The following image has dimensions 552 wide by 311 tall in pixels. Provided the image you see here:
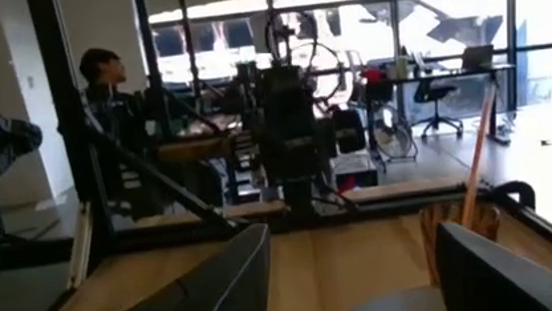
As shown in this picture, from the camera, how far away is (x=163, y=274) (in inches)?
27.60

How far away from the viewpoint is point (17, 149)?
0.983 metres

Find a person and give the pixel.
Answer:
(105,69)

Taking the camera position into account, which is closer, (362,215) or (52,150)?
(362,215)

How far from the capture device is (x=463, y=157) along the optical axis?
377.2 centimetres

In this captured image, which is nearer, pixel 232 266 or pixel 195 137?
pixel 232 266

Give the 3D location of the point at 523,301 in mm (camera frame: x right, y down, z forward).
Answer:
(40, 23, 64)

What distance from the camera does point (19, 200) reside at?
13.072 feet

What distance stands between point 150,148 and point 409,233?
1.402 m

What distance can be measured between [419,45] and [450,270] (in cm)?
476.1

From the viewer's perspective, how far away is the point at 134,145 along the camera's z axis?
6.262 feet

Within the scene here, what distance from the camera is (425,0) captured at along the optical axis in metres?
4.410

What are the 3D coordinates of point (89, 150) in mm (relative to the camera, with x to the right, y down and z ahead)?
(-310, -7, 760)

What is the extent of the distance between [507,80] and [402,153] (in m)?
1.478

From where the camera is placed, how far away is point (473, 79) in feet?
14.250

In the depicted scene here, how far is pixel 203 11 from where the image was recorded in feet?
14.298

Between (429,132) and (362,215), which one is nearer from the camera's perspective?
(362,215)

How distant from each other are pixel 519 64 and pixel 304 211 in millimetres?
4413
